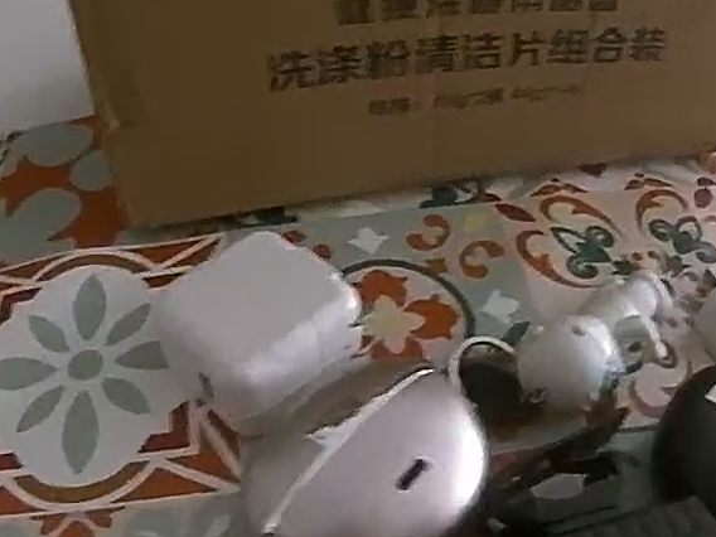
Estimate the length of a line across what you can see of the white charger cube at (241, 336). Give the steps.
True span: about 4.8 cm
Opposite edges: (187, 378), (332, 269)
Span in pixels = sqrt((332 - 187)^2 + (378 - 269)^2) = 181 px
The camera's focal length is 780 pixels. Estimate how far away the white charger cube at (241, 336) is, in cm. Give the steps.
Distance = focal length * true span / span in pixels = 780 * 4.8 / 181 = 20.7 cm
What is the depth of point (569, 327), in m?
0.192
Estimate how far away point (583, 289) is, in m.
0.237
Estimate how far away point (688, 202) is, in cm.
26.2
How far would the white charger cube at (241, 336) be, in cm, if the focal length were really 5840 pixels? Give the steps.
Distance = focal length * true span / span in pixels = 5840 * 4.8 / 181 = 154.9 cm
